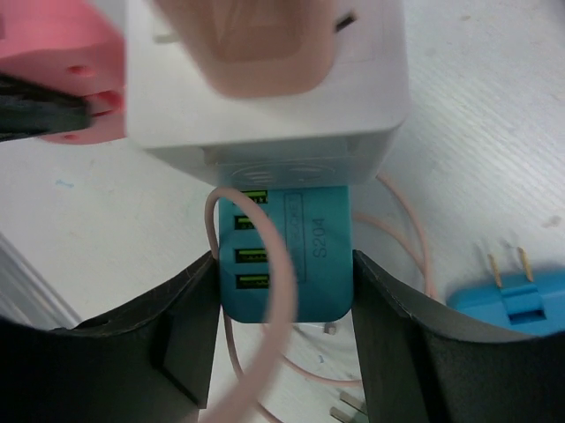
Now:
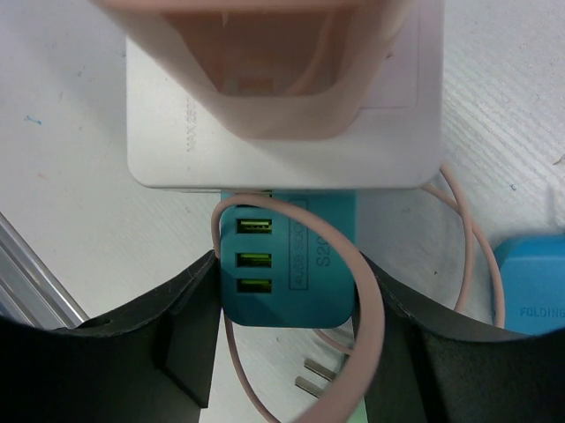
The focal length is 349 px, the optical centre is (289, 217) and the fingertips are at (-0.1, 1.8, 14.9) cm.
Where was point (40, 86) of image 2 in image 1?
[71, 154]
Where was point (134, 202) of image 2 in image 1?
[164, 258]
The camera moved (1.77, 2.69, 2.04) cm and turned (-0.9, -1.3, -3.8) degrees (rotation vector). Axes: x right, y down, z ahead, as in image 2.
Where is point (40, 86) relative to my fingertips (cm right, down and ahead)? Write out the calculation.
Match in image 1: (71, 154)
Lens distortion: small
Without the rotation = (71, 154) rotated by (0.9, 1.3, 3.8) degrees = (86, 135)
Parallax in y = 135 - 86 = 49 px
Pixels from centre = 135 - 217 = -82 px
Depth = (focal length * move down - pixels from centre * move ahead) / parallax = (349 * 2.69 - (-82) * 2.04) / 49 = (938.81 - (-167.28)) / 49 = 1106.09 / 49 = 22.6 cm
Right of the camera ~ -16.4 cm
Down from the camera ~ -8.6 cm
Offset = (right, down, depth) - fingertips = (-16.4, -8.6, 22.6) - (-0.1, 1.8, 14.9) = (-16.3, -10.4, 7.7) cm
Between the fingers? no
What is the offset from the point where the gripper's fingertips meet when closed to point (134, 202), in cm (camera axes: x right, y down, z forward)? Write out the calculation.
Match in image 1: (164, 258)
Lens distortion: small
Without the rotation = (164, 258) rotated by (0.9, 1.3, 3.8) degrees = (171, 244)
Parallax in y = 244 - 202 = 42 px
Pixels from centre = 244 - 217 = 27 px
Depth = (focal length * move down - pixels from centre * move ahead) / parallax = (349 * 2.69 - 27 * 2.04) / 42 = (938.81 - 55.08) / 42 = 883.73 / 42 = 21.0 cm
Right of the camera = (x - centre x) * depth / focal length = (134 - 289) * 21.0 / 349 = -9.3 cm
Down from the camera = (y - centre y) * depth / focal length = (202 - 217) * 21.0 / 349 = -0.9 cm
Offset = (right, down, depth) - fingertips = (-9.3, -0.9, 21.0) - (-0.1, 1.8, 14.9) = (-9.2, -2.7, 6.1) cm
Between the fingers? no
